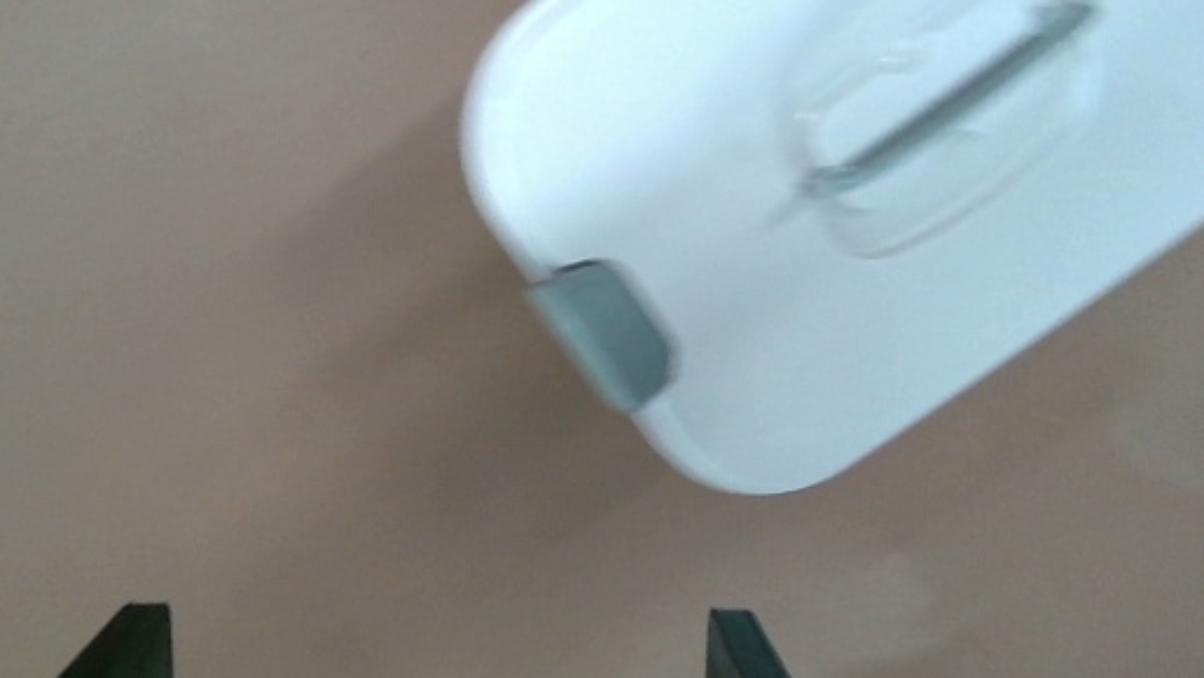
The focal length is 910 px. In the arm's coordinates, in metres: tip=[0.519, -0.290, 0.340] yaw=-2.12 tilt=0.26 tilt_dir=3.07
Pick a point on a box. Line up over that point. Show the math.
Box: pixel (868, 253)
Spot straight below the gripper: (403, 210)
Error right in the image ≈ 0.191 m
Error up in the image ≈ 0.003 m
Image right, in the arm's axes = (cos(yaw), sin(yaw)) = (cos(-2.12), sin(-2.12)) = (-0.522, -0.853)
Image up, in the arm's axes = (-sin(yaw), cos(yaw)) = (0.853, -0.522)
Move = error right × image right + error up × image up = 0.191 × (-0.522, -0.853) + 0.003 × (0.853, -0.522) = (-0.097, -0.164) m
New position = tip + move = (0.519, -0.290) + (-0.097, -0.164) = (0.422, -0.454) m
Distance to move = √((-0.097)² + (-0.164)²) = 0.191 m
Lined up already (within 0.02 m)? 0.191 ≥ 0.02, so no
